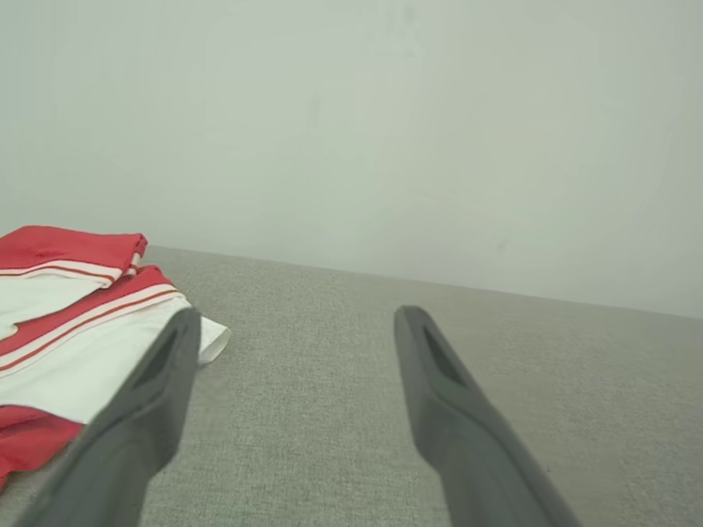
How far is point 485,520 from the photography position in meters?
0.064

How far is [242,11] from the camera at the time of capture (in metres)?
0.543

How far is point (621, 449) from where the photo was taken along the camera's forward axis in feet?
0.955

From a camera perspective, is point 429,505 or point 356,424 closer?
point 429,505

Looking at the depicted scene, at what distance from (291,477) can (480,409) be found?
0.179 meters

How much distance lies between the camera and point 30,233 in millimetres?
333

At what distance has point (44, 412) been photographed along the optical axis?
7.92 inches

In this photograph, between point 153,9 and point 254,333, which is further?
point 153,9

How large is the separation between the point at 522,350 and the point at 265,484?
234 mm

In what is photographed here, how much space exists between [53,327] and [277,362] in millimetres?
139

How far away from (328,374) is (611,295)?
21.24 inches

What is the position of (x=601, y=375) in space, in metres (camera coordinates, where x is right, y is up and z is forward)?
(0.182, -0.083, 0.365)

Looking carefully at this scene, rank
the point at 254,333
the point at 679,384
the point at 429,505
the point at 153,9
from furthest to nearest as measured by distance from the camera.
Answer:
the point at 153,9, the point at 679,384, the point at 254,333, the point at 429,505

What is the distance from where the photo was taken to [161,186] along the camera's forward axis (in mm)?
602

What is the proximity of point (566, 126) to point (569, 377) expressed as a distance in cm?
36.9

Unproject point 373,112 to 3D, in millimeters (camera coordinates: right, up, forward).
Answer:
(26, 176, 591)

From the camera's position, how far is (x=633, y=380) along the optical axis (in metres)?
0.367

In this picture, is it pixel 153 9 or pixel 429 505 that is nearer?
pixel 429 505

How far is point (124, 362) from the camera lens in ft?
0.775

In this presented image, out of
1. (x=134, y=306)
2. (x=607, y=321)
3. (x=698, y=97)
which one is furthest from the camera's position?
(x=698, y=97)

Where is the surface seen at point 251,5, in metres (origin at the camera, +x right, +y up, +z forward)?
(-0.110, 0.282, 0.542)

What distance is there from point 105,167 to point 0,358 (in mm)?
406

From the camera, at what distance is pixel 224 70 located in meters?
0.562
